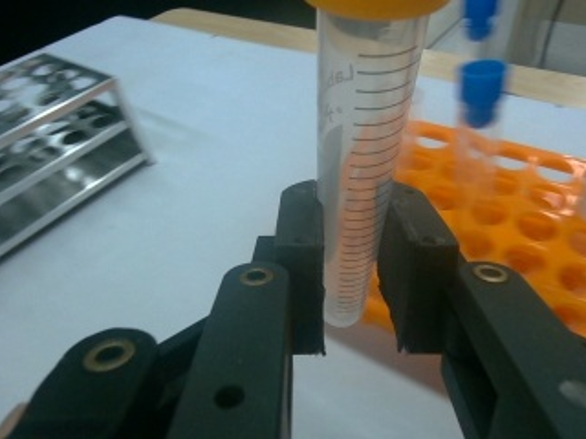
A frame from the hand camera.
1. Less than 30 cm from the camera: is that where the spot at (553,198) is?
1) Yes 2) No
1
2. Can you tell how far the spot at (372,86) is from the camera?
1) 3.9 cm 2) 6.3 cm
2
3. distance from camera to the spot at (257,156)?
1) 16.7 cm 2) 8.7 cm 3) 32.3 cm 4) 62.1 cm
3
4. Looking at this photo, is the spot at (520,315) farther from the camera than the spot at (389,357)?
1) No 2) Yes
1
